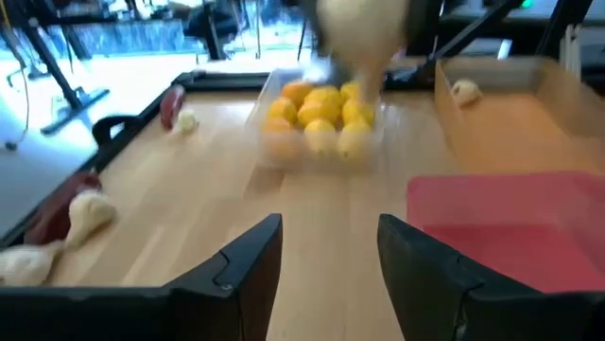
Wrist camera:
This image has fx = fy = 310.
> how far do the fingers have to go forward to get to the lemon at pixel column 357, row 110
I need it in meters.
0.378 meters
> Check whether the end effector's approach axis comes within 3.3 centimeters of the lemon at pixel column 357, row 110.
nope
